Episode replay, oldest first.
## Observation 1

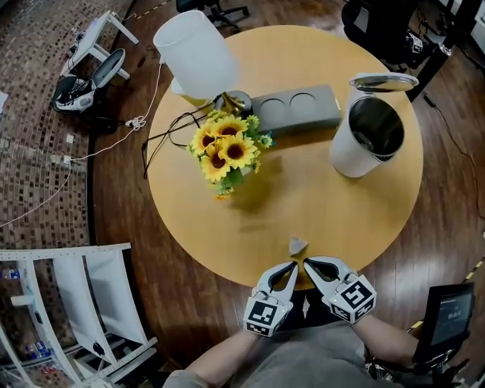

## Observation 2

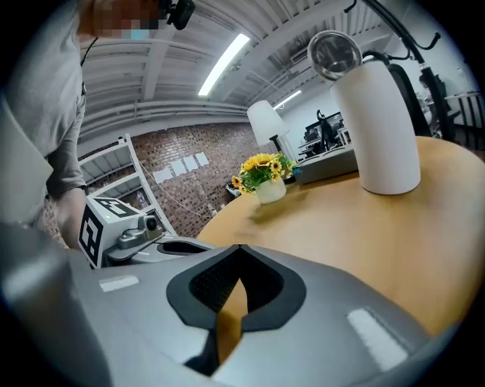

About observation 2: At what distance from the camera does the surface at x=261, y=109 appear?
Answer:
17.1 inches.
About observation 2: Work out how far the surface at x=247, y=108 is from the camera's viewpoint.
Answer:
123.0 inches.
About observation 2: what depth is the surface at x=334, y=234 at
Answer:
5.7 inches.
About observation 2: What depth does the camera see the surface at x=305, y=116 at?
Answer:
152.2 inches.
